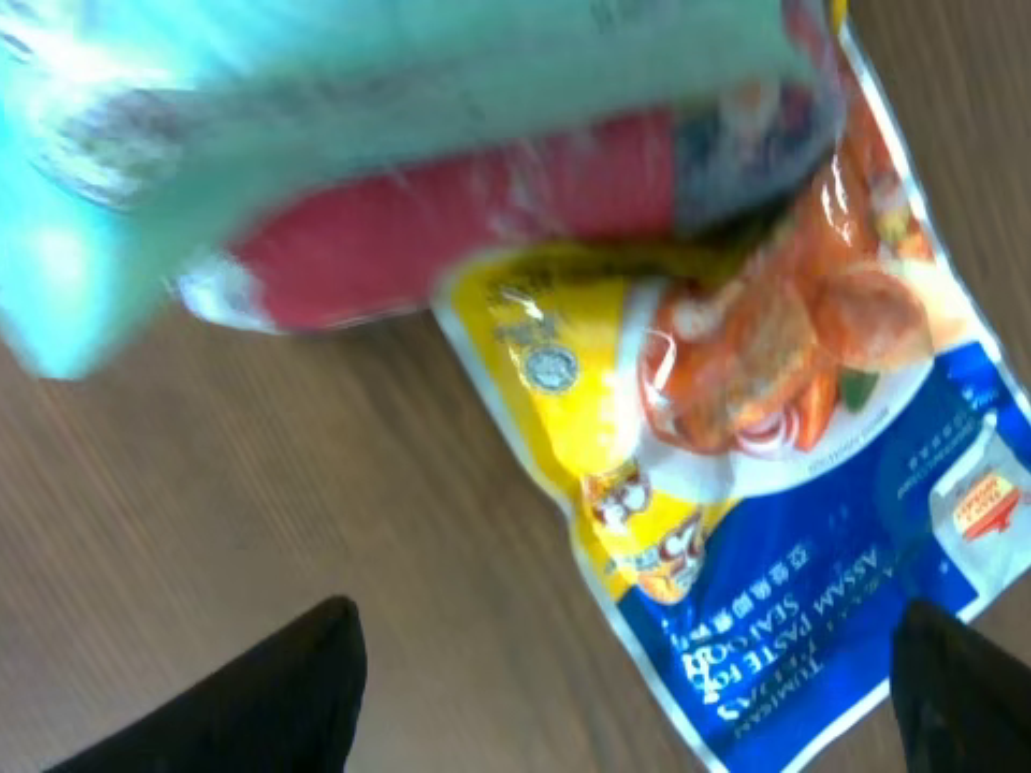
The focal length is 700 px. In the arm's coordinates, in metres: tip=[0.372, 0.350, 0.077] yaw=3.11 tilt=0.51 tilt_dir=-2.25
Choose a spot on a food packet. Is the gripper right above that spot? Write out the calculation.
Food packet: pixel (797, 460)
Where the gripper would land: (510, 515)
Gap right in the image ≈ 0.070 m
Gap up in the image ≈ 0.013 m
Image right, in the arm's axes = (cos(yaw), sin(yaw)) = (cos(3.11), sin(3.11)) = (-1.000, 0.032)
Image up, in the arm's axes = (-sin(yaw), cos(yaw)) = (-0.032, -1.000)
Move = gap right × image right + gap up × image up = 0.070 × (-1.000, 0.032) + 0.013 × (-0.032, -1.000) = (-0.070, -0.011) m
Goal = tip + move = (0.372, 0.350) + (-0.070, -0.011) = (0.302, 0.339) m
Distance to move = √((-0.070)² + (-0.011)²) = 0.071 m
Lined up (within 0.02 m)? 0.071 ≥ 0.02, so no
